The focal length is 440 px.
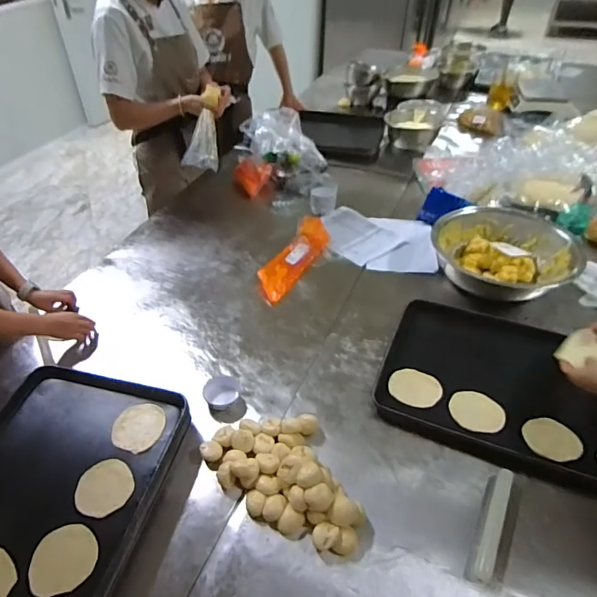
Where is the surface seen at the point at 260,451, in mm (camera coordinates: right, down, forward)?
(-77, 310, 849)

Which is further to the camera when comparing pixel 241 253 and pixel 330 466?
pixel 241 253

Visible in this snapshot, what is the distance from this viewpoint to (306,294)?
1.25 metres

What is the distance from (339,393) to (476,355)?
1.073 feet

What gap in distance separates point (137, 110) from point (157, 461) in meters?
1.12

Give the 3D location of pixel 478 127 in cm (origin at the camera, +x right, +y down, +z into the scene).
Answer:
(74.7, -70.5, 203.9)

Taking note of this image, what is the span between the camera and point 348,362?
41.98 inches

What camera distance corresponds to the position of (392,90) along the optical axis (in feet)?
7.77

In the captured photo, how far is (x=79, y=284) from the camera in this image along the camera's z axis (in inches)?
48.66

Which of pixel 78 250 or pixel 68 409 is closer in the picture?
pixel 68 409

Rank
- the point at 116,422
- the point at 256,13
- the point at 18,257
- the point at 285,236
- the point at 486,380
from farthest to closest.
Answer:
the point at 18,257, the point at 256,13, the point at 285,236, the point at 486,380, the point at 116,422

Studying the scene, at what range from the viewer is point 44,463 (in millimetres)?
772

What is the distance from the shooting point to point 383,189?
166.8cm

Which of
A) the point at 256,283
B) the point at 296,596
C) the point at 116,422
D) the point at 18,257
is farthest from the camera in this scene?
the point at 18,257

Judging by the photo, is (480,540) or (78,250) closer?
(480,540)

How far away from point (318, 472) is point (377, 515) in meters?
0.14

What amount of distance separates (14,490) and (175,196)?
3.953ft

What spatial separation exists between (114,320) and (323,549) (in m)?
0.78

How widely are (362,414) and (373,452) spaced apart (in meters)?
0.09

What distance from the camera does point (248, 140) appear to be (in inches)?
74.38

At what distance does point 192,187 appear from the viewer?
70.92 inches

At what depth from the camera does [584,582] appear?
73.0 cm

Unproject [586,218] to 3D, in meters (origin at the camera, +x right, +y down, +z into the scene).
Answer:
(0.852, -0.227, 1.442)
